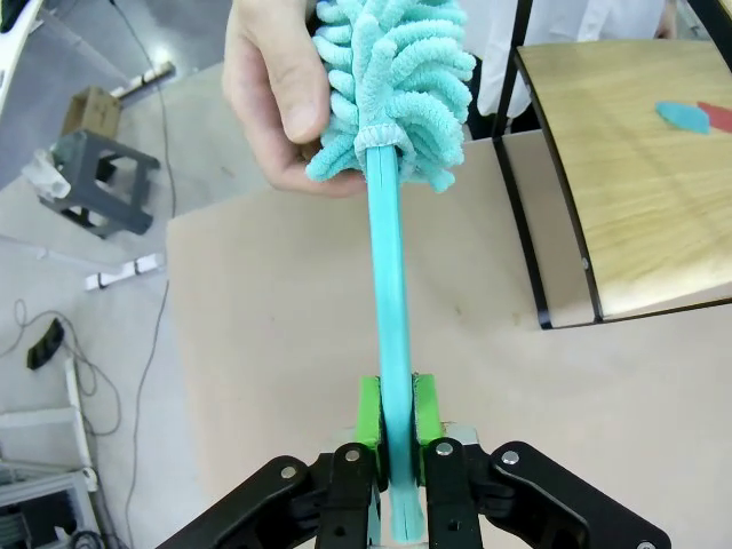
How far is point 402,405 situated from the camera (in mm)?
127

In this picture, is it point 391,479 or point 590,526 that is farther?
point 391,479

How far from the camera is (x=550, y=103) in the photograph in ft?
0.816

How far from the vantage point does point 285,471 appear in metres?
0.101

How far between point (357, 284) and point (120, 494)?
1.648 m

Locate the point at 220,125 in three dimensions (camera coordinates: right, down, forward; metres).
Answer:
(-0.630, -0.653, 1.572)

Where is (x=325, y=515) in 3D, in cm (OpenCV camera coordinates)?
(-1.1, 5.4, 8.5)

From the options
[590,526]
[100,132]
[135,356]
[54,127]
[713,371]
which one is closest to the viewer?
[590,526]

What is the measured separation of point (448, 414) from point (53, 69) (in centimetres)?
310.9

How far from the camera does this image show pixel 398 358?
0.127m

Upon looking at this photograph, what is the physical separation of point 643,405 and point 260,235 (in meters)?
0.450

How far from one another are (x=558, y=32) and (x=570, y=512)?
0.524 meters

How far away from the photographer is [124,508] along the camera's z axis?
1.338 metres

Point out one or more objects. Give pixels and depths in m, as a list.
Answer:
- duster (389, 262): 0.129 m

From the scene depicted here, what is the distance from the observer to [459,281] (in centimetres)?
40.3

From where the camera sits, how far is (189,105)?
5.325ft

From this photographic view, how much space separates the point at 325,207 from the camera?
1.435ft

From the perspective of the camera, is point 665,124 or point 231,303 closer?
point 665,124
